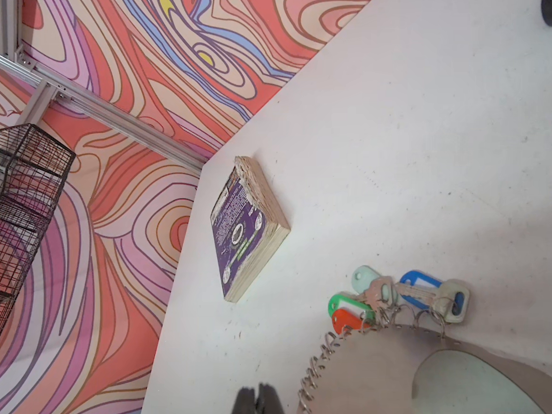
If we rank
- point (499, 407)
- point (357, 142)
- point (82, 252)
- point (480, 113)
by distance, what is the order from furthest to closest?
point (82, 252), point (357, 142), point (480, 113), point (499, 407)

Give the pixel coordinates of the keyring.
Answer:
(382, 382)

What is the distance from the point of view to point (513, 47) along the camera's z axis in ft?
0.854

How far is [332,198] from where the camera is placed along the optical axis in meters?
0.359

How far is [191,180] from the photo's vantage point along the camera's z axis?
2.718 feet

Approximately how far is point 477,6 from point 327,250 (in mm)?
244

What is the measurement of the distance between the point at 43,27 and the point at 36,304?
1.629 feet

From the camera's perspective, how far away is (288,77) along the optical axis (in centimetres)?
61.6

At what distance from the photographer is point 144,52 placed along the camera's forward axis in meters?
0.617

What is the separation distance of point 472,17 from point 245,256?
323 millimetres

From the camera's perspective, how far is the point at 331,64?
481 mm

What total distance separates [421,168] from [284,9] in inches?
14.56

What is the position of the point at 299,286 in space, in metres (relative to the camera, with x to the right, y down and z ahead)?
(0.024, 0.081, 0.344)

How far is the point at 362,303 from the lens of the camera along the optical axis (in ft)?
0.893

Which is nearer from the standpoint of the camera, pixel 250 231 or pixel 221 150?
pixel 250 231

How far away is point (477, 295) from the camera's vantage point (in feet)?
0.688

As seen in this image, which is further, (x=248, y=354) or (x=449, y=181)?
(x=248, y=354)

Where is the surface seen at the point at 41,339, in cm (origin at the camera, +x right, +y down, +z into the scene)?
(-42.5, 22.4, 53.8)
